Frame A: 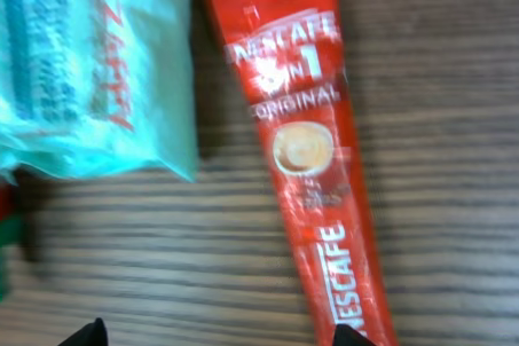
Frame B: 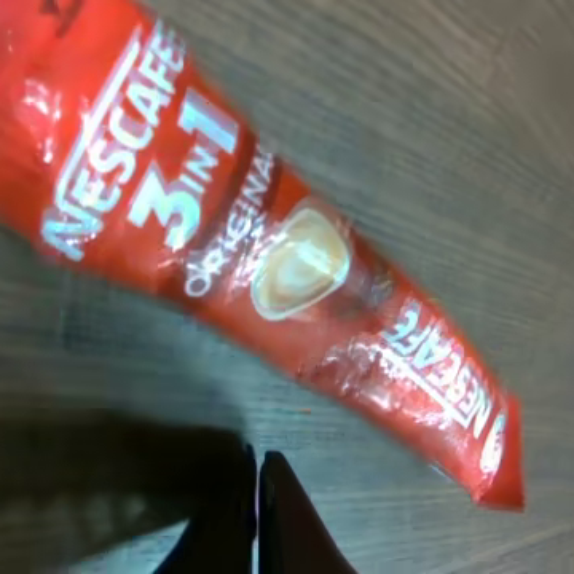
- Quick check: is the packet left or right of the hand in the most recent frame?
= left
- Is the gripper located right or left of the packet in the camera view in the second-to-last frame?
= right
